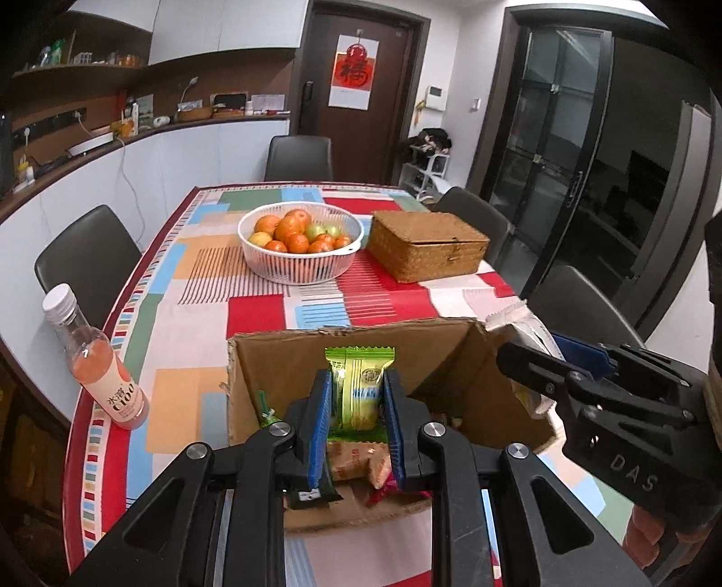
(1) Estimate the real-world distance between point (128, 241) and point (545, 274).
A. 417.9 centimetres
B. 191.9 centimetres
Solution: B.
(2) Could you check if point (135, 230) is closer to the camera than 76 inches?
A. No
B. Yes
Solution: B.
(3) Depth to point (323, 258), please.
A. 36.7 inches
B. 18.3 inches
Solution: B.
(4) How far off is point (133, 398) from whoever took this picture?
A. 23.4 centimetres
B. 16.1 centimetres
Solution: A.
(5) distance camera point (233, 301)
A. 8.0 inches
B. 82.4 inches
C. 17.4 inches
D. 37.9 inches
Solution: C.
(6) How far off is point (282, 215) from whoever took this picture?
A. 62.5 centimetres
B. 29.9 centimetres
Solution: A.
